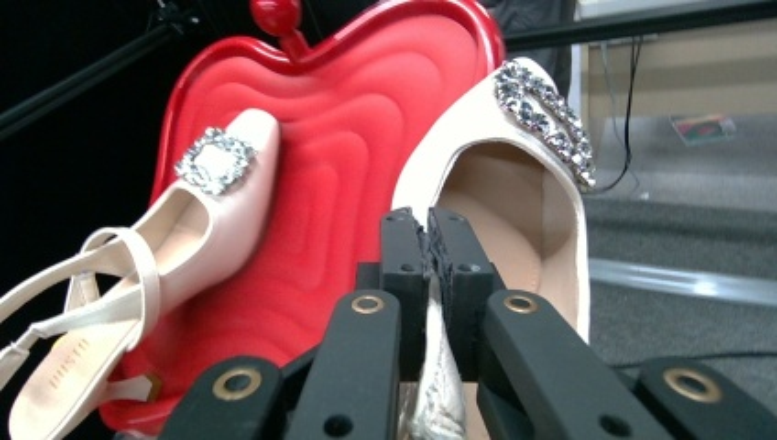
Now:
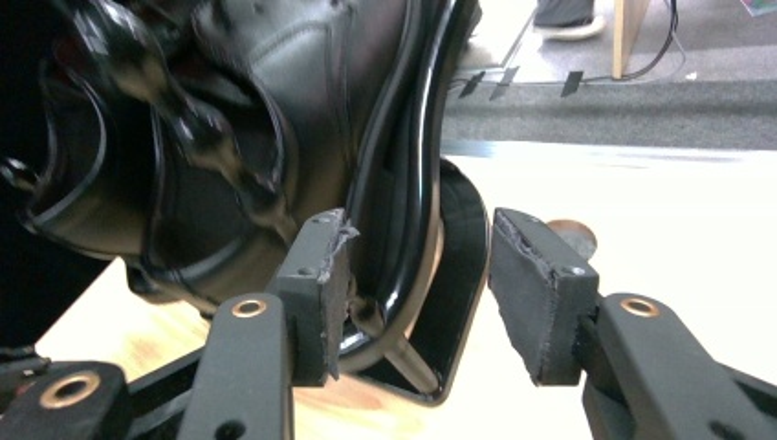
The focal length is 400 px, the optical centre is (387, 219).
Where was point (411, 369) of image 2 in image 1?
out of view
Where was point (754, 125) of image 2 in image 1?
[697, 247]
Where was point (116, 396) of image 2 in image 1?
on the gripper
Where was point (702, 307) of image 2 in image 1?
out of view
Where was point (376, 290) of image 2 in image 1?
out of view
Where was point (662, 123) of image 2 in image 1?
[624, 238]
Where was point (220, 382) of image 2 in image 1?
on the gripper
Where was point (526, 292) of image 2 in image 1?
on the gripper
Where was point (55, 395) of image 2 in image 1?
on the gripper
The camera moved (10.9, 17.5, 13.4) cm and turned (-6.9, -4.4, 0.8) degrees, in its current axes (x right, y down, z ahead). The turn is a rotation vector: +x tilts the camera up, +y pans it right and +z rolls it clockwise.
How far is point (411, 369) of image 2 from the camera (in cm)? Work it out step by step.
Match in image 1: out of view, so can't triangulate
Estimated depth ≈ 23.7 cm
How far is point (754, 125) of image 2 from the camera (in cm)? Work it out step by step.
Match in image 1: (697, 247)
Lens distortion: small
With the camera's turn undone = (697, 247) rotated by (6.9, 4.4, -0.8) degrees = (749, 194)
Shift in y = 194 - 125 = 69 px
Pixels from centre = 194 - 219 = -25 px
Depth = (focal length · move down - pixels from centre · move ahead) / shift = (400 · 17.5 - (-25) · 13.4) / 69 = (7000 - (-335)) / 69 = 7335 / 69 = 106.3 cm
